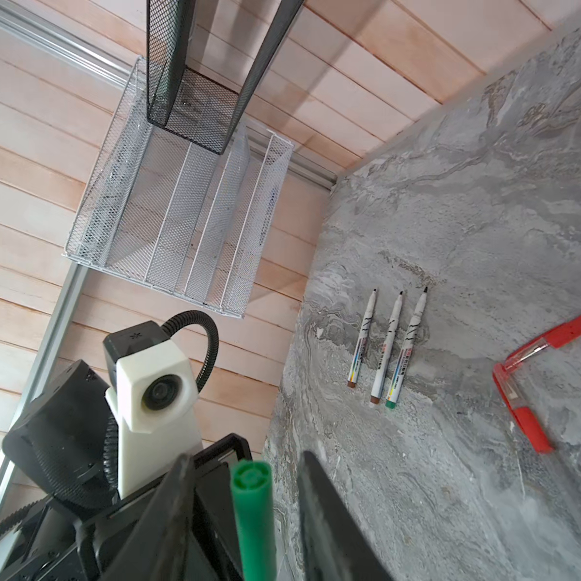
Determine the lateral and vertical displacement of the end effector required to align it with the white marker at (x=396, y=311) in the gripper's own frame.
Right: 19.5 centimetres, down: 12.1 centimetres.
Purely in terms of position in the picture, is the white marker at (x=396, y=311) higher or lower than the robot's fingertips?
Higher.
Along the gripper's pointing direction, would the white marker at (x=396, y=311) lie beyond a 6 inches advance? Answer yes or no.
Yes.
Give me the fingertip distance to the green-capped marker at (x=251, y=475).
0.6 centimetres.
